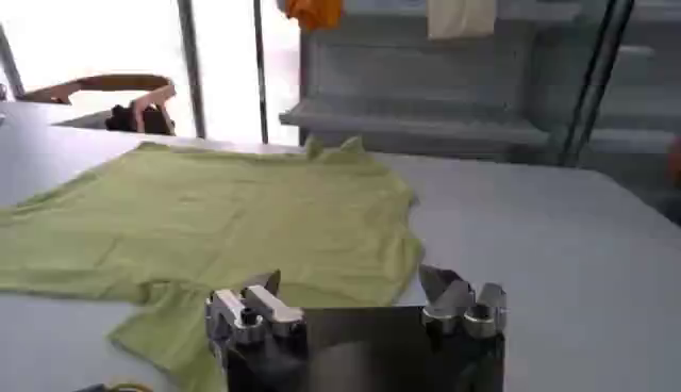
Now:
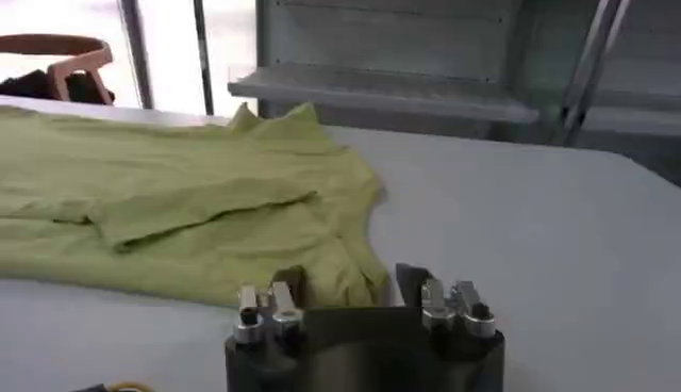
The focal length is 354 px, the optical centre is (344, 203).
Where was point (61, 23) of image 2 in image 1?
[133, 64]
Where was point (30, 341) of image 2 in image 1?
[242, 271]
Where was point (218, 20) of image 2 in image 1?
[266, 58]
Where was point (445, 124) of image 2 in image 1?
[468, 145]
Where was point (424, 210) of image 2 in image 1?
[447, 211]
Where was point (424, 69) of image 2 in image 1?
[448, 97]
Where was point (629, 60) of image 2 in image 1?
[637, 85]
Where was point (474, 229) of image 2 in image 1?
[480, 223]
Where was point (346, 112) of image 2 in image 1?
[378, 135]
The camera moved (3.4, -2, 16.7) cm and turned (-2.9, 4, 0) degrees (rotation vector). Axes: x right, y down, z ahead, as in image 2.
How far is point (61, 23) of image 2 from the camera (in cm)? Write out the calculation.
In image 1: (133, 64)
Lens distortion: small
Corrected for the turn = (133, 64) rotated by (2.9, -4, 0) degrees = (93, 36)
Disparity in x = 93 − 61 = 32 px
Pixels from centre = 93 − 344 = -251 px
Depth = (focal length × move right − pixels from centre × move ahead) / disparity = (354 × 3.4 − (-251) × 16.7) / 32 = (1203.6 − (-4191.7)) / 32 = 5395.3 / 32 = 168.6 cm
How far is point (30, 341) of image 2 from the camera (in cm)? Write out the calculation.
In image 1: (242, 271)
Lens distortion: small
Corrected for the turn = (242, 271) rotated by (2.9, -4, 0) degrees = (216, 254)
Disparity in x = 216 − 30 = 186 px
Pixels from centre = 216 − 344 = -128 px
Depth = (focal length × move right − pixels from centre × move ahead) / disparity = (354 × 3.4 − (-128) × 16.7) / 186 = (1203.6 − (-2137.6)) / 186 = 3341.2 / 186 = 18.0 cm
